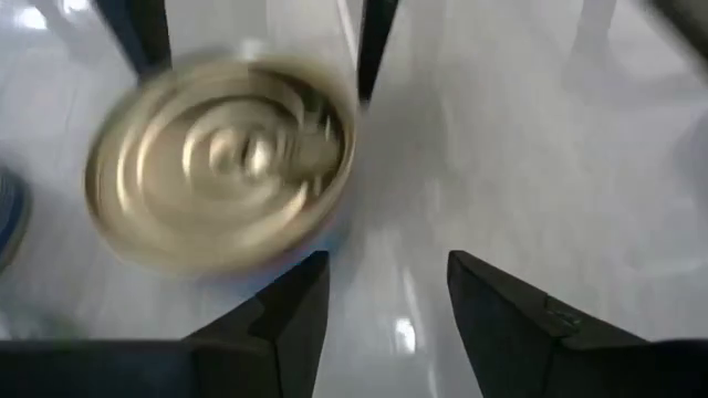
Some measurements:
Question: Find the distance between pixel (170,332) and the camera.
Answer: Looks like 12.9 cm.

Question: Find the distance between pixel (657,218) and the camera.
Answer: Looks like 14.1 cm.

Question: Find the distance between pixel (96,21) and the camera.
Answer: Looks like 21.2 cm.

Question: Find the distance between pixel (108,305) and the camera.
Answer: Looks like 13.4 cm.

